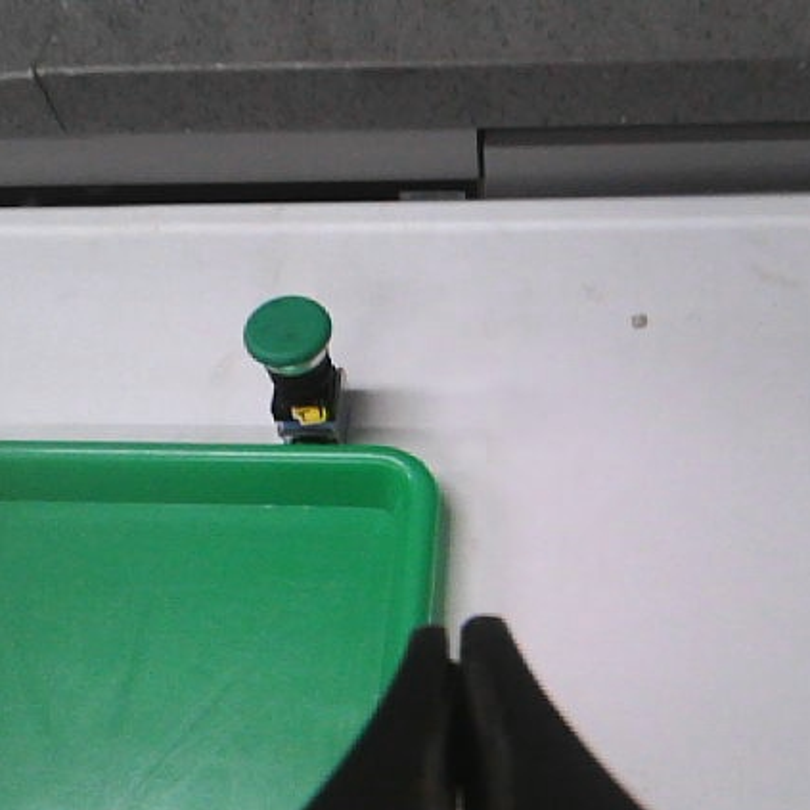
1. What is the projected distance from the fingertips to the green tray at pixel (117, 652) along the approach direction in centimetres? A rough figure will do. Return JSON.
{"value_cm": 25}
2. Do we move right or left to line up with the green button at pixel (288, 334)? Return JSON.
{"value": "left"}
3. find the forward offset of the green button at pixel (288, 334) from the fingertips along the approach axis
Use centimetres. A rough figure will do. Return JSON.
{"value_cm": 29}
